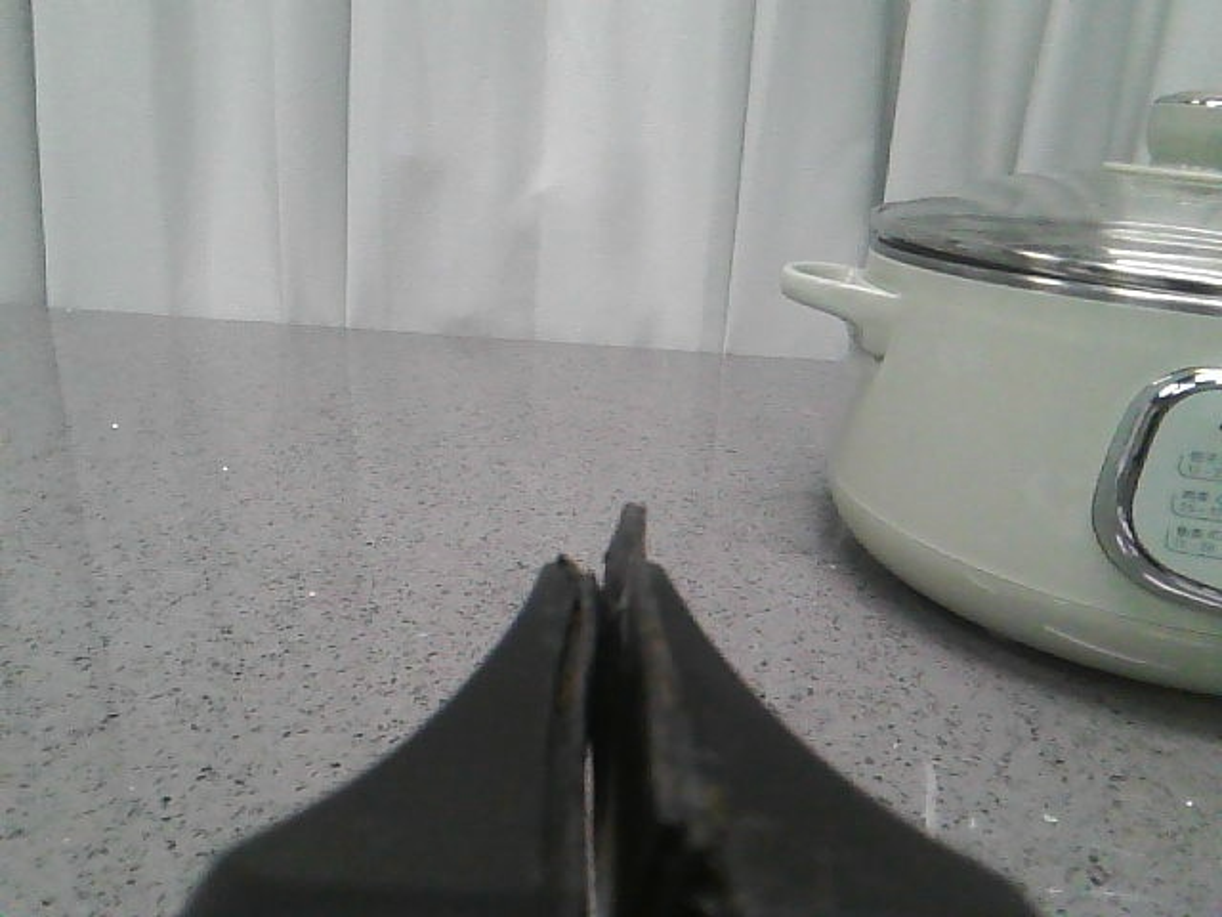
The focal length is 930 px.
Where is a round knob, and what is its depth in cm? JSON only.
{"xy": [1186, 119], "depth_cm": 34.6}
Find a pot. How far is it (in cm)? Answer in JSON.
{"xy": [1028, 453], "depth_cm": 30.4}
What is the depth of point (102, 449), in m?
0.485
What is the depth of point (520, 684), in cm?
8.1
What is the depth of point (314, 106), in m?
0.721
